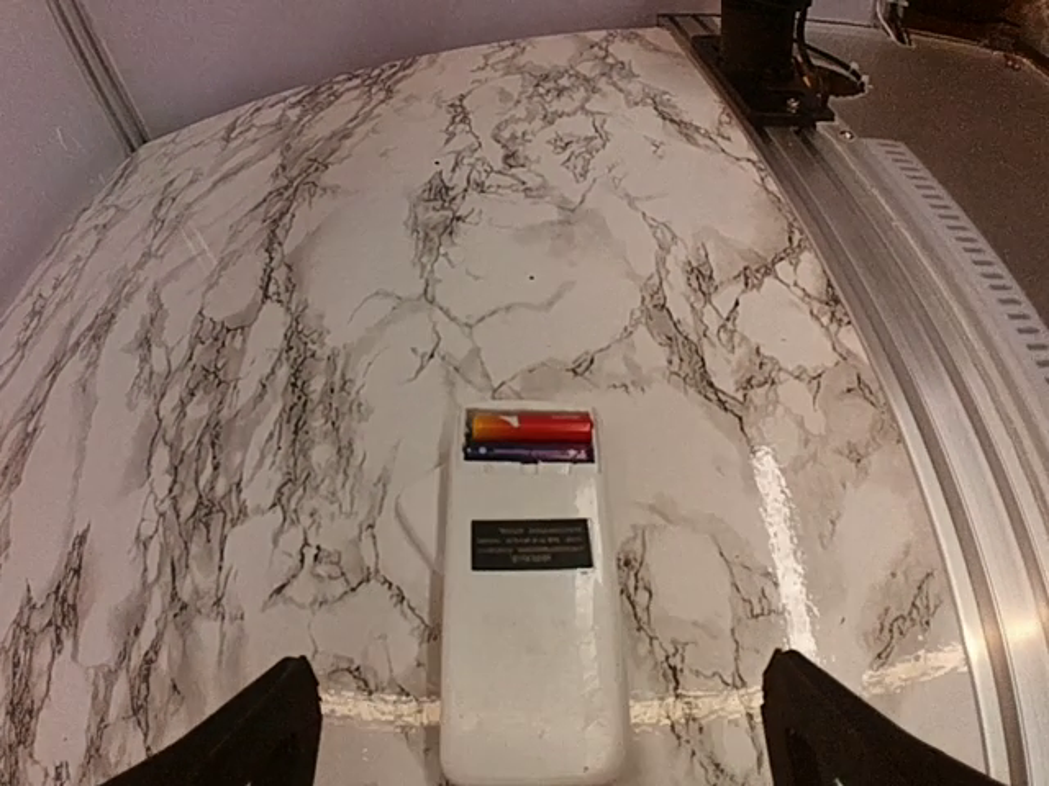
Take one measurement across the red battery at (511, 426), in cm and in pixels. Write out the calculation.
Real size ≈ 4.4 cm
Edges: (467, 425), (592, 429)
Size in the image = √((592 − 467)² + (429 − 425)²) = 125 px
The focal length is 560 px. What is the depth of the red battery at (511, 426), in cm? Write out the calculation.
Distance from the camera = focal length × real size ÷ size in the image = 560 × 4.4 ÷ 125 = 19.7 cm
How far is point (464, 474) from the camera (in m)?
0.184
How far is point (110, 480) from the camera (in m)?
0.233
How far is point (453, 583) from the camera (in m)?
0.160
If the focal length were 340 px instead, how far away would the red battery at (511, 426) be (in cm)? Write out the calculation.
Distance from the camera = focal length × real size ÷ size in the image = 340 × 4.4 ÷ 125 = 12.0 cm
